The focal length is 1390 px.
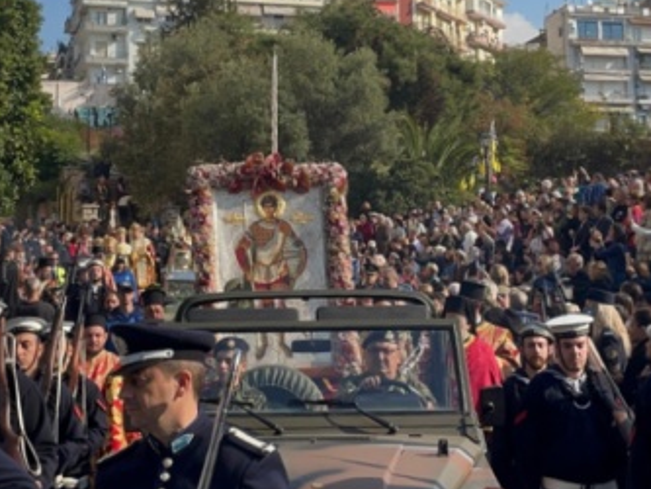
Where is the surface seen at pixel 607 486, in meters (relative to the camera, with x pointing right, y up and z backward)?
(1.41, -1.21, -7.06)

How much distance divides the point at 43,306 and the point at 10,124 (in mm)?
20064

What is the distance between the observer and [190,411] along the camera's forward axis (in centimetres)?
398

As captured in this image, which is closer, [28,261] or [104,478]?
[104,478]

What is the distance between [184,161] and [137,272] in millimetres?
22459

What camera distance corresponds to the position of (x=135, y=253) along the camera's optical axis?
71.8 ft

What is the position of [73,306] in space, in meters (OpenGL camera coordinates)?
(-2.14, -0.52, -11.64)

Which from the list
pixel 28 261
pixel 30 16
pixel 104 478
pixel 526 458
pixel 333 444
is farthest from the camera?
pixel 30 16

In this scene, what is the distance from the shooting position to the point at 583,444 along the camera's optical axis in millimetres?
7090

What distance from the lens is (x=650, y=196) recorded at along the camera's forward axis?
65.4ft

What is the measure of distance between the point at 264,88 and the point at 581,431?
3562 cm

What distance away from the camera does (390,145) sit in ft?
144

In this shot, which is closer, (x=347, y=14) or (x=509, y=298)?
(x=509, y=298)

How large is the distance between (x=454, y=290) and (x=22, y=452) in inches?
374

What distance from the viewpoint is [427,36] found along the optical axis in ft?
205

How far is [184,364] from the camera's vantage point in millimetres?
3990

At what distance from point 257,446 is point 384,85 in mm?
47771

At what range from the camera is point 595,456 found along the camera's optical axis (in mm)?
7050

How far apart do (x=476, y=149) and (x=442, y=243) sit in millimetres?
23992

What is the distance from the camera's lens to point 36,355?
695 cm

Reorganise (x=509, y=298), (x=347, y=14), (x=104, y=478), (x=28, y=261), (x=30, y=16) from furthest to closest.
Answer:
(x=347, y=14) → (x=30, y=16) → (x=28, y=261) → (x=509, y=298) → (x=104, y=478)

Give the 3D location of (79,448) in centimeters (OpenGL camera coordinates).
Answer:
(-117, -98, -656)

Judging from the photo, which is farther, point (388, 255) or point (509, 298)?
point (388, 255)
